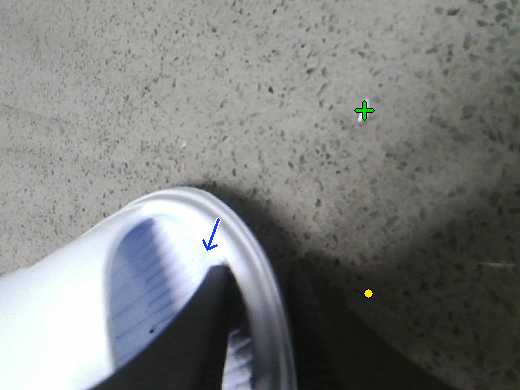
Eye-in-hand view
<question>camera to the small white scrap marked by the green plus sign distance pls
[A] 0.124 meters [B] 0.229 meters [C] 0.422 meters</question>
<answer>A</answer>
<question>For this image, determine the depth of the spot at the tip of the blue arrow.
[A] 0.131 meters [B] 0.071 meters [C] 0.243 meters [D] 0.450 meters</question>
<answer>A</answer>
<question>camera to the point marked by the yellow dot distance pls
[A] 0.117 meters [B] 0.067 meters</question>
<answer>A</answer>
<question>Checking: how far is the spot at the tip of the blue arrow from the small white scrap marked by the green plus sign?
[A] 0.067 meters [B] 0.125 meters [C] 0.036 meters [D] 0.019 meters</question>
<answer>A</answer>
